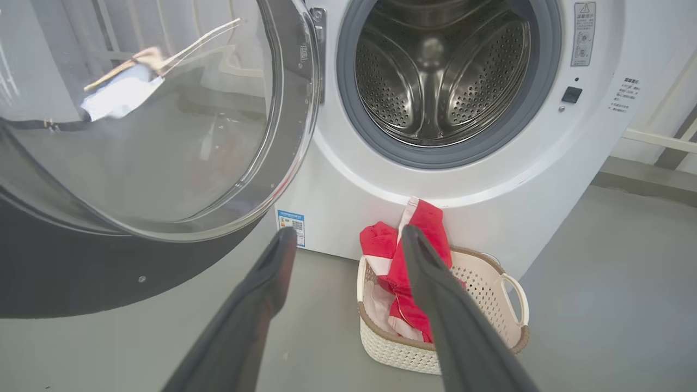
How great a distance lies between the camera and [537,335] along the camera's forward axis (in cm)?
59.2

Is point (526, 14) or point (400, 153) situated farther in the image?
point (400, 153)

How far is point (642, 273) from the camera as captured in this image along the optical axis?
0.782 metres

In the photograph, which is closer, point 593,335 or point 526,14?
point 526,14

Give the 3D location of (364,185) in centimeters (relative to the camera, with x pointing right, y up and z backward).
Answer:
(2.7, 5.0, -55.9)

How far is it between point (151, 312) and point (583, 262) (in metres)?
1.186

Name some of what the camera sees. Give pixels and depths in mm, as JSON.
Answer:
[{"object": "basket", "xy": [490, 283], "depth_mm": 561}]

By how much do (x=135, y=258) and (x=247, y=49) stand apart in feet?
0.871

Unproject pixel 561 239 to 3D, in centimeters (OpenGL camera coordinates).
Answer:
(70.5, -10.4, -87.6)

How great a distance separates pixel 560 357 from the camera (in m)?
0.557

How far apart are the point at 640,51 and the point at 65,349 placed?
1.089m

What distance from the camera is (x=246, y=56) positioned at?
1.017 feet

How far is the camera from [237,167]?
353mm

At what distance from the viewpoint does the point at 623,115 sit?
383mm

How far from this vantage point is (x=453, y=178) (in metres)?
0.521

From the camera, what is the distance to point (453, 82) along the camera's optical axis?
73.9 centimetres

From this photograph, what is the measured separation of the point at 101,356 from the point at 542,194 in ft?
2.932

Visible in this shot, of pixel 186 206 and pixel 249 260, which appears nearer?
pixel 186 206
